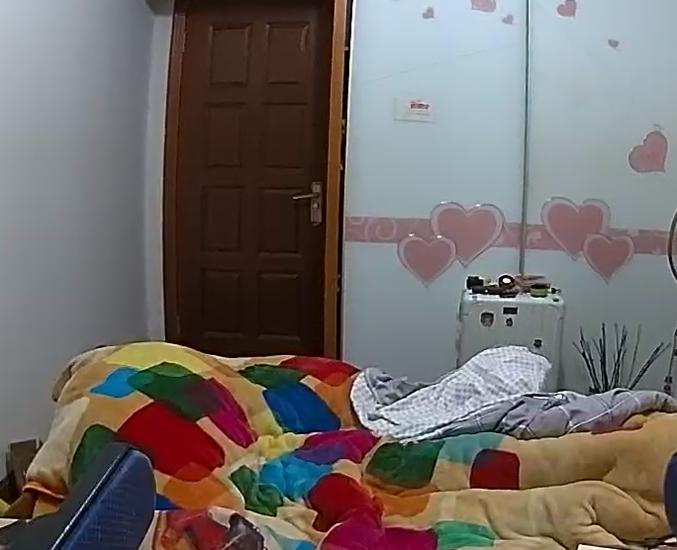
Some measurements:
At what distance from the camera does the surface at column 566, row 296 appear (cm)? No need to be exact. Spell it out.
Two hundred twenty-seven centimetres
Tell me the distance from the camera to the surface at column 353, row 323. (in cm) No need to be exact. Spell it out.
Two hundred thirty-seven centimetres
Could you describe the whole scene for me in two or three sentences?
This looks like a bedroom, with a thick, multicoloured blanket spread in rumpled folds across the foreground and a checked cloth lying on top of it. Behind it are a closed brown panelled door and pale glossy panels decorated with pink hearts. A light-coloured case with small items on top stands in front of the panels, next to some dark, twig-like sticks.
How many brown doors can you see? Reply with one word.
One
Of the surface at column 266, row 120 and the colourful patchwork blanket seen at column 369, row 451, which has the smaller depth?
The colourful patchwork blanket seen at column 369, row 451
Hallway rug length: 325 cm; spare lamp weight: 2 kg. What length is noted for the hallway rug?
The hallway rug is noted as 325 cm long.
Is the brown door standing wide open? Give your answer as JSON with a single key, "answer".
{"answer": "no"}
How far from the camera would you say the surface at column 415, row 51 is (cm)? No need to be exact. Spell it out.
Two hundred twenty-three centimetres
